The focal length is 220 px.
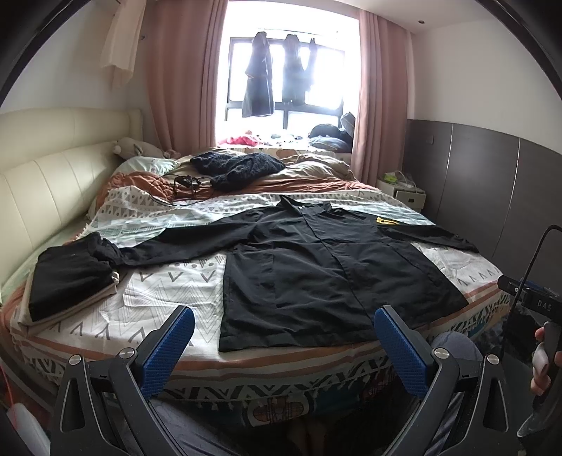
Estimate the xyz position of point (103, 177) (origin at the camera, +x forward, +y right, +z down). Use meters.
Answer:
(0.906, -1.068, -0.387)

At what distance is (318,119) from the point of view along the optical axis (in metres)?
2.428

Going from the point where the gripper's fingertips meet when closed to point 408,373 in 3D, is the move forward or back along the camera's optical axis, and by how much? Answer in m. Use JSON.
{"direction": "back", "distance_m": 0.063}

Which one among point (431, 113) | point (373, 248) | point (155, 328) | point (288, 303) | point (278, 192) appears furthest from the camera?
point (431, 113)

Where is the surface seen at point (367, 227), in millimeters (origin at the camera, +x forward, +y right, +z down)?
(727, 304, -52)

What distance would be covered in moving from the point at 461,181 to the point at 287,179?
140.6 centimetres

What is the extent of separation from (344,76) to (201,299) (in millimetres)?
3059

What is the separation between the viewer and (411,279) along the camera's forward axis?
0.465m

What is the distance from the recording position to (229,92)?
214.8 cm

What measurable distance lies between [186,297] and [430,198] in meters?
2.035

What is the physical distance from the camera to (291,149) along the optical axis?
178.0 cm

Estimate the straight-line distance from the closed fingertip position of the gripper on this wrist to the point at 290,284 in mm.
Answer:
318

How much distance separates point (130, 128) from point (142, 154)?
0.484 metres

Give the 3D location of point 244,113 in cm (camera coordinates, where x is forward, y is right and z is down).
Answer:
(185.3, -37.7, -128.9)

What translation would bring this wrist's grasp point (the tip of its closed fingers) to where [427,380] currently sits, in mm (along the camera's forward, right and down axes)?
(-76, 55, 18)

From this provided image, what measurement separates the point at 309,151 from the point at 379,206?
3.510ft

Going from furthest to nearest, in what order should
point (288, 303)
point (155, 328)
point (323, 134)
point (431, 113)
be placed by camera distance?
point (323, 134)
point (431, 113)
point (288, 303)
point (155, 328)

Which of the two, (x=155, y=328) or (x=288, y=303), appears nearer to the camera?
(x=155, y=328)

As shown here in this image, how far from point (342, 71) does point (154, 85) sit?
2.282 m

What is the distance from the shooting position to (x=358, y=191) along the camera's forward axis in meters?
1.114

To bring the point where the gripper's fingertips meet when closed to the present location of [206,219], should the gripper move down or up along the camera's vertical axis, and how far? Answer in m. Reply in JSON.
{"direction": "up", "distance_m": 0.121}

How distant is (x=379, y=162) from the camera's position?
5.781 feet

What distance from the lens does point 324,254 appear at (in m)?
0.555

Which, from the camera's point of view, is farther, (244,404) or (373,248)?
(373,248)

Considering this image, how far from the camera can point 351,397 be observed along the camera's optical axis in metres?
0.387

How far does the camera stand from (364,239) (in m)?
0.662

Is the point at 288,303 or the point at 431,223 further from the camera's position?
the point at 431,223
